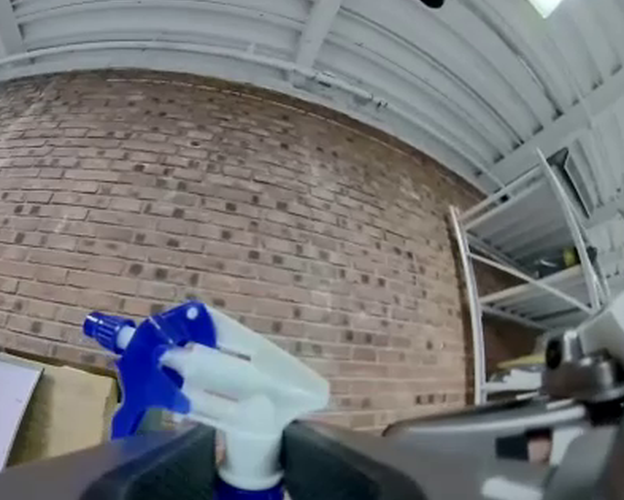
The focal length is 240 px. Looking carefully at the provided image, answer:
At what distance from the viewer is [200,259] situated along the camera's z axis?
67.7 centimetres

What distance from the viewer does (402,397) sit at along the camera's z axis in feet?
2.67

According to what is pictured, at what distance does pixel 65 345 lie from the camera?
383 mm

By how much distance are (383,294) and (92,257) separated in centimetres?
102.9

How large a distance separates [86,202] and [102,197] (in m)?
0.06

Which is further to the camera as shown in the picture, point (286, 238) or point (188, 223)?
point (286, 238)

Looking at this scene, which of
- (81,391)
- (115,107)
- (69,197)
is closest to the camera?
(81,391)

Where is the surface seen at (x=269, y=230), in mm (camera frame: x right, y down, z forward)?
(-145, -68, 834)

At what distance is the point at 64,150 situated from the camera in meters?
0.60

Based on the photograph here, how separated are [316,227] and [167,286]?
0.57 meters

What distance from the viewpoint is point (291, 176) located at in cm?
99.5

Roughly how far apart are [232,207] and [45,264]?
25.44 inches

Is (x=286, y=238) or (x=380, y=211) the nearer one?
(x=286, y=238)

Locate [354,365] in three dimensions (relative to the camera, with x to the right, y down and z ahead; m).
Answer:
(0.161, 0.383, 0.770)

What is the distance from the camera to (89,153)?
2.125ft

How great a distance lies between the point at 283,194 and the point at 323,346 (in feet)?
1.89

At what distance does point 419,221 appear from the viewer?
1289 millimetres

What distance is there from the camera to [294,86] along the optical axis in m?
1.34

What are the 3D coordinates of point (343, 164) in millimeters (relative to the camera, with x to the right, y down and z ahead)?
(159, -408, 1188)

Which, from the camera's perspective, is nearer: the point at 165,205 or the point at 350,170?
the point at 165,205

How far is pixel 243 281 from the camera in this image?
71.2 cm

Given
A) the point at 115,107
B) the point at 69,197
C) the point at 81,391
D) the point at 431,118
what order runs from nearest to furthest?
1. the point at 81,391
2. the point at 69,197
3. the point at 115,107
4. the point at 431,118

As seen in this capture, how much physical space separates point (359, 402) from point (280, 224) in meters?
0.68
